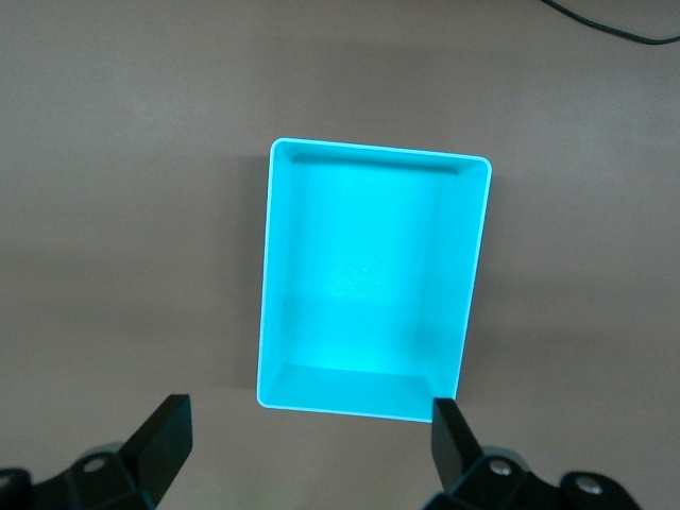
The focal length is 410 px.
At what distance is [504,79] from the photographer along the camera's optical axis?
51.7cm

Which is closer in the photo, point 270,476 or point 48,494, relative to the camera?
point 48,494

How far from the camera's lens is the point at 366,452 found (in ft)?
2.023

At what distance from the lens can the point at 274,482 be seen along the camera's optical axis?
630 millimetres

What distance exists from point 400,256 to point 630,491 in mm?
507

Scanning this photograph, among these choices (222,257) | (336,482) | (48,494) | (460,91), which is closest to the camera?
(48,494)

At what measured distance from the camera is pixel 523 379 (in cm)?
58.9

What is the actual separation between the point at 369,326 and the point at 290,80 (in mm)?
344

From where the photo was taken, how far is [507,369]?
58.7 cm

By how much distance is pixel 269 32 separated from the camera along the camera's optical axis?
513mm

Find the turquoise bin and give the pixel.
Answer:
(372, 158)

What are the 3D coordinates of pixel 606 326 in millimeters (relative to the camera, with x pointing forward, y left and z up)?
(573, -370, -98)

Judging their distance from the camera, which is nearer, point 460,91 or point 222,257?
point 460,91

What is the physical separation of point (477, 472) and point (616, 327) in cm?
58.7

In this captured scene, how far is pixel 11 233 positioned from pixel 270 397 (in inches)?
16.89

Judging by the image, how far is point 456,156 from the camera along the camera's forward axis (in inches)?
17.49

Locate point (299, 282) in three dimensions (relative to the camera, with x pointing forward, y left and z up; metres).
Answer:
(0.567, 0.060, -0.035)

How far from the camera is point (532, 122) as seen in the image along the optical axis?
526mm
